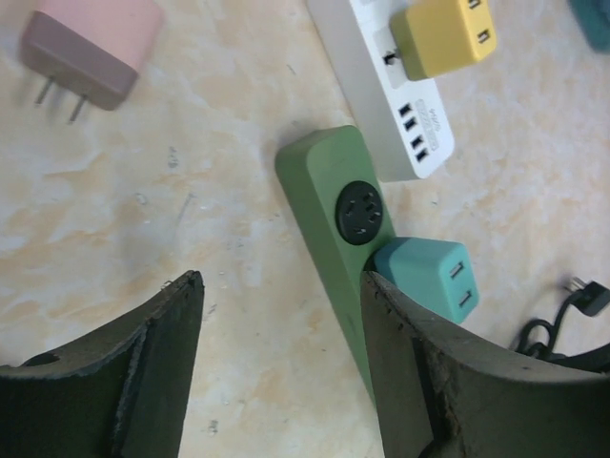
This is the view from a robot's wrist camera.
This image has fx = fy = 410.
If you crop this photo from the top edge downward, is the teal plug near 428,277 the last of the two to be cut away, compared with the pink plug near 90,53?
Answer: yes
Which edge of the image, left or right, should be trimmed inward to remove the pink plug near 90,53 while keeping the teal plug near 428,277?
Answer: left
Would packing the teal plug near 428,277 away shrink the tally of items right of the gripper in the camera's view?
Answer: yes
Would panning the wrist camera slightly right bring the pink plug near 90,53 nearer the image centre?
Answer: no
